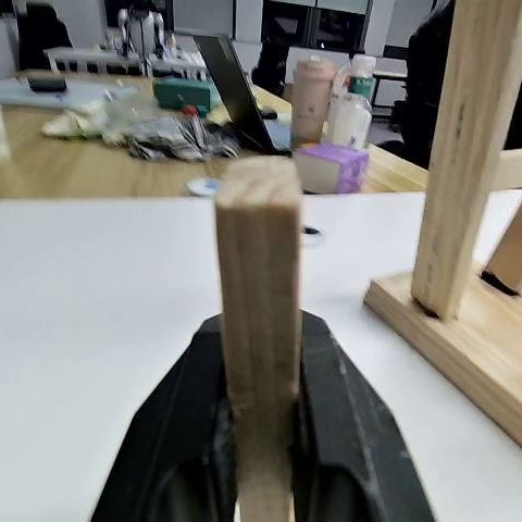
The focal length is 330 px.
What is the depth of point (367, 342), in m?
0.270
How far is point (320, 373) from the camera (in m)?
0.062
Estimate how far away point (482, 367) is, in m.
0.224
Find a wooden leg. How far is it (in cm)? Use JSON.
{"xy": [265, 468], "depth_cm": 7.0}
